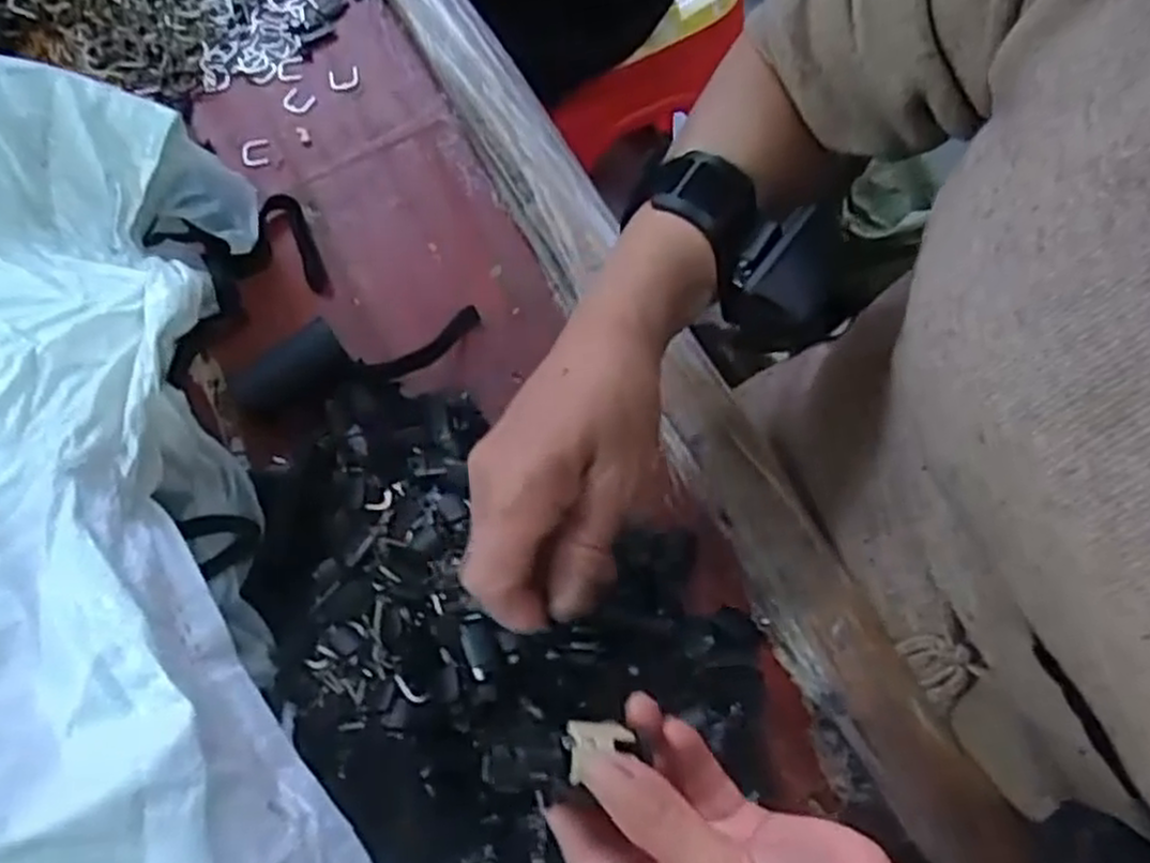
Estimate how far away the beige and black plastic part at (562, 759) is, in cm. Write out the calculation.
Opposite edges: (482, 778), (637, 737)
Actual span ≈ 5.3 cm
Span in pixels = √((637 - 482)² + (778 - 737)²) = 160 px
Focal length ≈ 820 px
Depth = focal length · actual span / span in pixels = 820 · 5.3 / 160 = 27.2 cm
